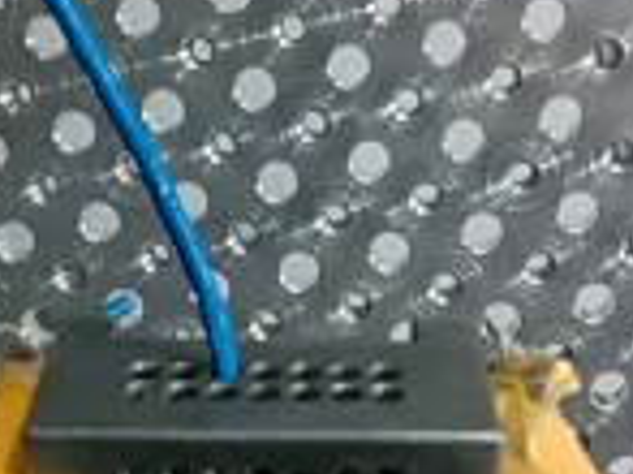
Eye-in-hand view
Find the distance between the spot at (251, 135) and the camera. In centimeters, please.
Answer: 29.3 cm
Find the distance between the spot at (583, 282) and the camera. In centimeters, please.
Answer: 30.4 cm
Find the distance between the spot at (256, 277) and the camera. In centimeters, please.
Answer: 30.3 cm
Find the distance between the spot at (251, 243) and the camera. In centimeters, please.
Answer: 30.2 cm
